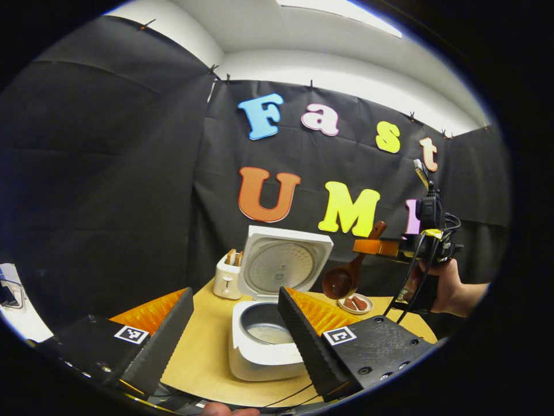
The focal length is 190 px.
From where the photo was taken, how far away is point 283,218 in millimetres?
934

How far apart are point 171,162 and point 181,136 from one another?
0.161 meters

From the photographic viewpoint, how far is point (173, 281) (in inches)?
31.20

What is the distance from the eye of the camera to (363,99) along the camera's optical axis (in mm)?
902

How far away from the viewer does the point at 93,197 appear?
395 mm

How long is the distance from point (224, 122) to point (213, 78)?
388 mm

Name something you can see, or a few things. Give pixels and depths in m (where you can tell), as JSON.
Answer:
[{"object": "small white toaster", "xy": [227, 278], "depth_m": 0.613}, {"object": "white rice cooker", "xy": [262, 347]}, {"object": "light wooden bench", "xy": [203, 347], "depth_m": 0.337}, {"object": "brown wooden spoon", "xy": [345, 278]}]

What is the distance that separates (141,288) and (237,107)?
47.51 inches

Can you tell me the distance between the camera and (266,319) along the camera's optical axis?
462 mm

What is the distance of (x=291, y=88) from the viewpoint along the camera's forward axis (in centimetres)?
90.7

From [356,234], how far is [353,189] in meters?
0.270

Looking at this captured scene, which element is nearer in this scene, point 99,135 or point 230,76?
point 99,135

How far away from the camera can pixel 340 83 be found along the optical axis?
2.998ft

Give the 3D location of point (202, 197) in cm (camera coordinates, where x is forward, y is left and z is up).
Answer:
(89.4, 38.0, 6.4)

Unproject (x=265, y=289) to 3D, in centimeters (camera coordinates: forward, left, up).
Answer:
(47.5, 2.3, -25.9)

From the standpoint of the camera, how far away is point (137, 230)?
59.0 cm

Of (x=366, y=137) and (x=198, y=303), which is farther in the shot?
(x=366, y=137)
